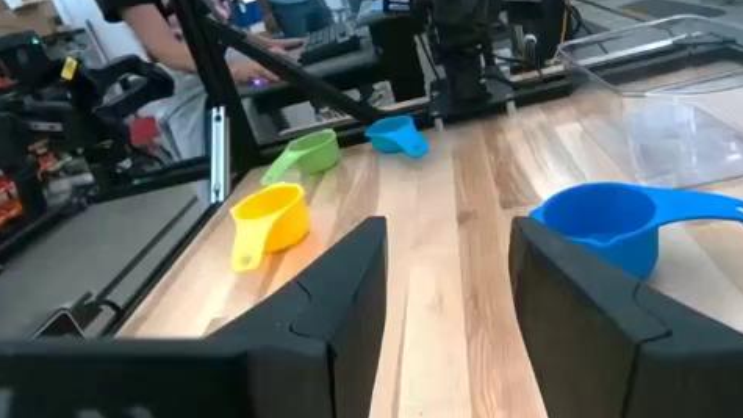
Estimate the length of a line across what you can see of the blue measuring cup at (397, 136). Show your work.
True size ≈ 7.7 cm
Edges: (368, 136), (423, 136)
Apparent size = 423 - 368 = 55 px
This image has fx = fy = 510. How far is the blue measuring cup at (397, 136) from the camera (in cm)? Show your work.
Distance from the camera = focal length · true size / apparent size = 510 · 7.7 / 55 = 71.4 cm
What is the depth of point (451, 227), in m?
0.461
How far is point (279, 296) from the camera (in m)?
0.070
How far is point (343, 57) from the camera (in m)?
1.098
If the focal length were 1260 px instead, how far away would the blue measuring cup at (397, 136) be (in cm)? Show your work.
Distance from the camera = focal length · true size / apparent size = 1260 · 7.7 / 55 = 176.4 cm
